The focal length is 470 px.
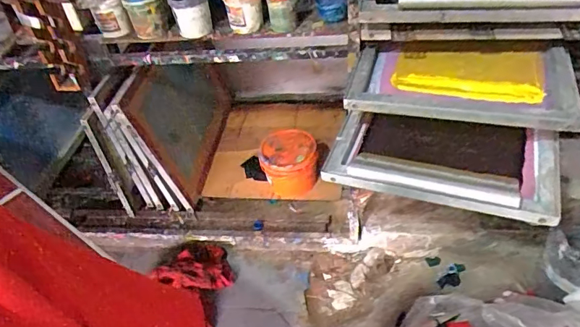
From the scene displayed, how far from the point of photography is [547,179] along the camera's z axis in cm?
95.5

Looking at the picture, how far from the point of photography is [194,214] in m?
1.78

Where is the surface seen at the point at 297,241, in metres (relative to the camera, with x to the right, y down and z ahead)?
(0.027, 0.281, 1.688)

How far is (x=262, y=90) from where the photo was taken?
7.470 feet

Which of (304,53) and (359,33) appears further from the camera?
(304,53)

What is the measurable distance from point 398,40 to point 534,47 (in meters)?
0.32

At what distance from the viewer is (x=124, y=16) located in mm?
1463

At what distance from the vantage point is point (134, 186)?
1.71 meters

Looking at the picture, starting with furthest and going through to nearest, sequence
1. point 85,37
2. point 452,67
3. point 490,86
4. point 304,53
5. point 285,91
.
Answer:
point 285,91 → point 85,37 → point 304,53 → point 452,67 → point 490,86

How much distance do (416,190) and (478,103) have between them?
234 mm

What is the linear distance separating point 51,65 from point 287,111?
1052 mm

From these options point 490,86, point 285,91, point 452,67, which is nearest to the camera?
point 490,86

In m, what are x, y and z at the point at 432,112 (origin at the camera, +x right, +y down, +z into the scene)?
(0.297, -0.107, 0.984)

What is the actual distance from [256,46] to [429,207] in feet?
2.64

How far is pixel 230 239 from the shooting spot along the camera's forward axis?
5.631ft

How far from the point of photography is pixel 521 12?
94.5 cm

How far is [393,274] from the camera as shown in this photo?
173.5 centimetres

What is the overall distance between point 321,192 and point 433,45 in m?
0.82

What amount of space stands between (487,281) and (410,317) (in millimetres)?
451

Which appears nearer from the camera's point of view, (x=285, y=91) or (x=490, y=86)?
(x=490, y=86)

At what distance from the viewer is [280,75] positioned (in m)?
2.16

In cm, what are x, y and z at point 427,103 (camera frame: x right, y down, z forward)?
(28.9, -12.5, 98.6)
